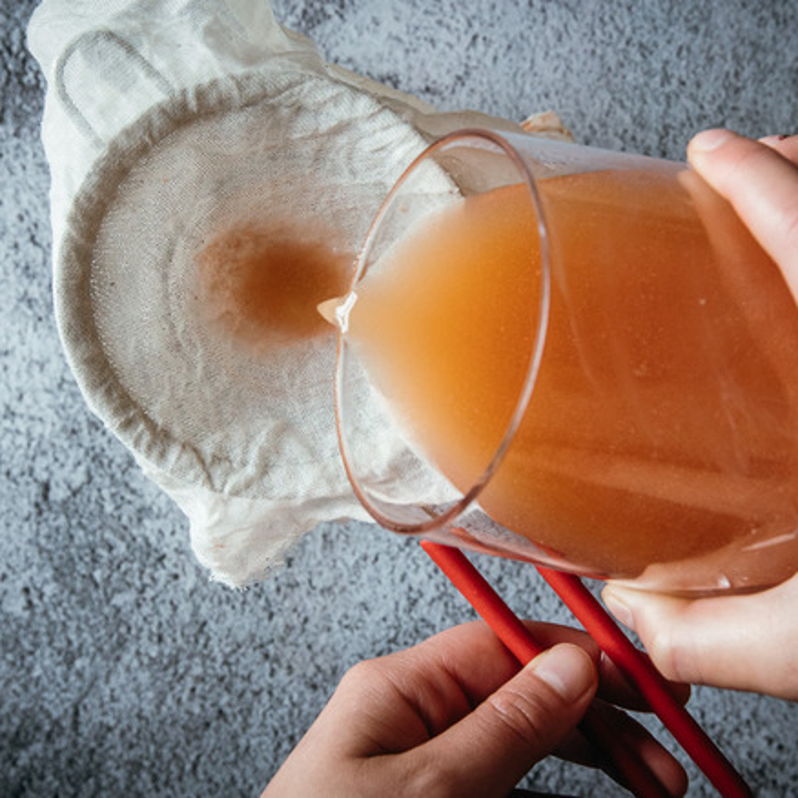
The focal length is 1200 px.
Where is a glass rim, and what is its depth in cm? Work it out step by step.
Position in the image: (531, 361)
Endpoints: (410, 532), (491, 132)
Size in the image = √((491 - 410)² + (532 - 132)²) = 408 px
True size ≈ 10.0 cm
Depth = focal length · true size / size in the image = 1200 · 10.0 / 408 = 29.4 cm
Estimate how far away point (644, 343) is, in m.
0.295
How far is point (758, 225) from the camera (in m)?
0.306
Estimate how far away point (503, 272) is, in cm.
31.4
